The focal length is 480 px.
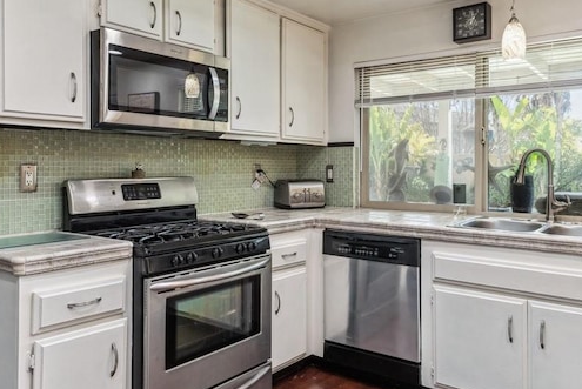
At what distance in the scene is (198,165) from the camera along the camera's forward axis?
2.94 metres

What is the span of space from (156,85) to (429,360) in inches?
77.3

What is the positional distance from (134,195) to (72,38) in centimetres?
82

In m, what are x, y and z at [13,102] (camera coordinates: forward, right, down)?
(1.86, -1.06, -0.35)

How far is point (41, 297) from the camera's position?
5.56 ft

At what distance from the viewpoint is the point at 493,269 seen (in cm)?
229

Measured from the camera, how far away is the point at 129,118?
2157 millimetres

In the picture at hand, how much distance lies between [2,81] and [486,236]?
217cm

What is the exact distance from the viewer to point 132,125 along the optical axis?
2170 mm

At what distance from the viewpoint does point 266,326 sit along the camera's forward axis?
2521 mm

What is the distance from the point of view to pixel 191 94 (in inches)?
95.6

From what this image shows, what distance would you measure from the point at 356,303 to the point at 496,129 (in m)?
1.37

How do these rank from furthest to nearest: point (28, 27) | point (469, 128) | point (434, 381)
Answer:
point (469, 128)
point (434, 381)
point (28, 27)

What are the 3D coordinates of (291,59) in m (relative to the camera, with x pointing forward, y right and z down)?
(3.18, 0.00, -0.91)

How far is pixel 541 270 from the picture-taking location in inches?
84.6

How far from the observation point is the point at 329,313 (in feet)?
9.50

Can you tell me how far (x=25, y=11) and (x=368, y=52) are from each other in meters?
2.19

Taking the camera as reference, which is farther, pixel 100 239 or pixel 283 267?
pixel 283 267

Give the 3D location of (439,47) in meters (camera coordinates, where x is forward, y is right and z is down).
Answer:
(3.03, 0.96, -0.95)

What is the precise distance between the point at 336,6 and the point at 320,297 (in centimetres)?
186

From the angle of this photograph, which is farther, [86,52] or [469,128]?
[469,128]

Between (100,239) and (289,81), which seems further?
(289,81)

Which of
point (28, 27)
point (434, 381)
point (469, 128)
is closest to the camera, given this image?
point (28, 27)
